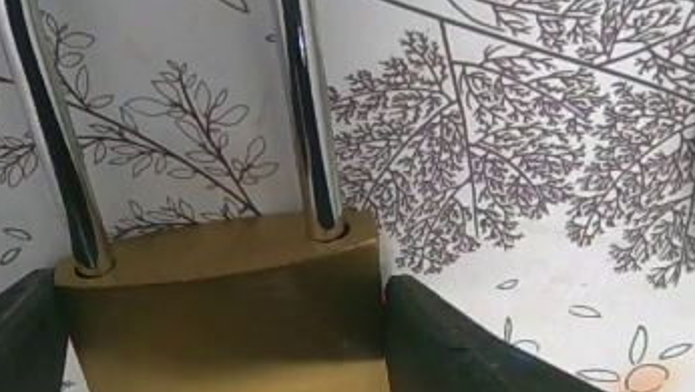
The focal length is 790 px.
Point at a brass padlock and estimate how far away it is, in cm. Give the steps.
Position in the image: (227, 336)
Edge pixels: (48, 166), (327, 103)
Apparent span = sqrt((327 - 48)^2 + (166 - 103)^2) = 286 px
Actual span: about 4.7 cm
Depth = focal length * actual span / apparent span = 790 * 4.7 / 286 = 13.0 cm
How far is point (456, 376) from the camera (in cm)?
9.4
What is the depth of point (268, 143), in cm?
13.6
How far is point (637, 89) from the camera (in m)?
0.134
